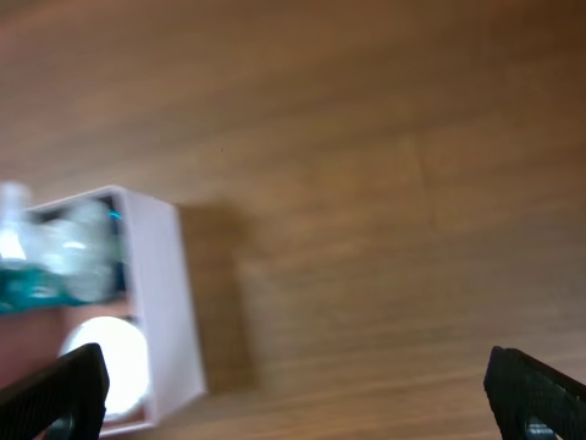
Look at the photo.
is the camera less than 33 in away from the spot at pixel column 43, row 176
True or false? True.
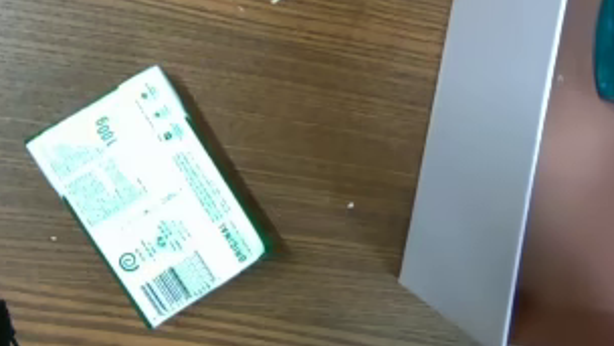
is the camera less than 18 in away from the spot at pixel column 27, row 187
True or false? True.
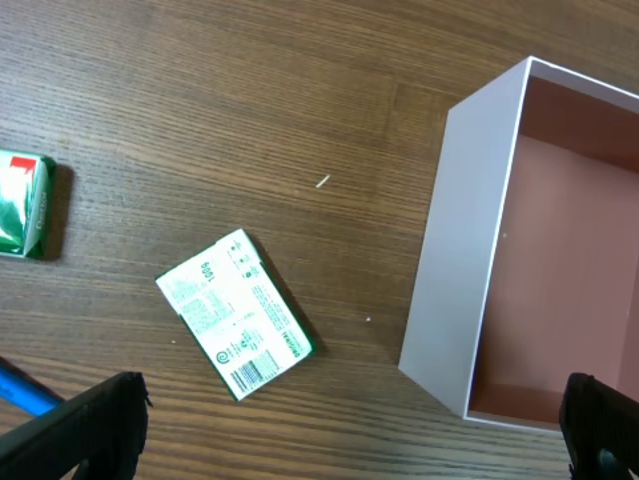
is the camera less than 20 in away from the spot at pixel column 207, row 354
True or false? True.
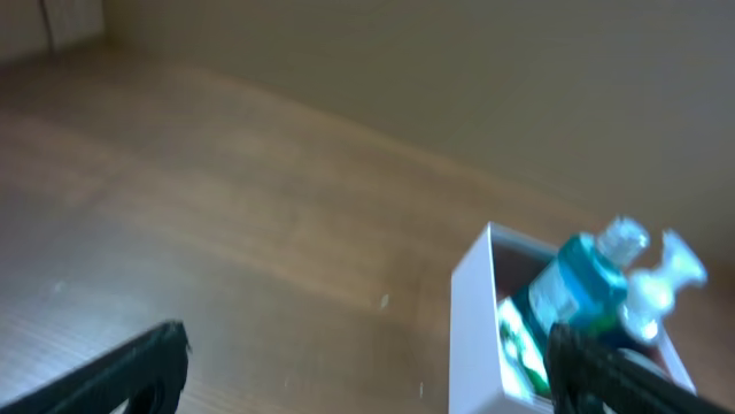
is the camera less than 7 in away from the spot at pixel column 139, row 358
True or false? True.
